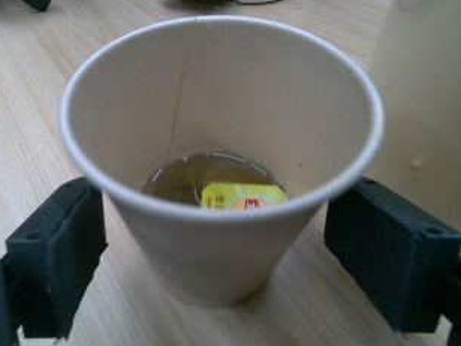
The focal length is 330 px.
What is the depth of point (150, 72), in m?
0.094
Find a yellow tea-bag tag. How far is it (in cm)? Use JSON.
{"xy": [225, 195], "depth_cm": 11.0}
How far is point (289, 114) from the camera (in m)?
0.097
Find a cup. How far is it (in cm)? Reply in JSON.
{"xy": [222, 83], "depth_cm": 10.2}
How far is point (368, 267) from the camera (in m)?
0.079
